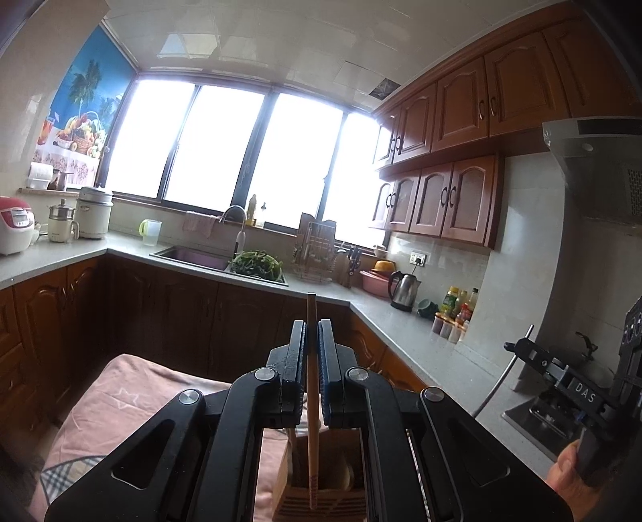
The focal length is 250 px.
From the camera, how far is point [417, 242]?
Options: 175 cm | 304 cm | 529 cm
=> 175 cm
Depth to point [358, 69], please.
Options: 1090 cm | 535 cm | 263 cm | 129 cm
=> 129 cm
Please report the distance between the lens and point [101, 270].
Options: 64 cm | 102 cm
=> 102 cm
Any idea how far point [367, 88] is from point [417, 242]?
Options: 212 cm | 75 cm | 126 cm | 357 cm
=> 126 cm
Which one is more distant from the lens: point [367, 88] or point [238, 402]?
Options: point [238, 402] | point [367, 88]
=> point [367, 88]
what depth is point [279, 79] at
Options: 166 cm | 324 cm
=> 166 cm
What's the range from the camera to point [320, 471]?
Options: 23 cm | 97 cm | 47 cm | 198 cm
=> 23 cm
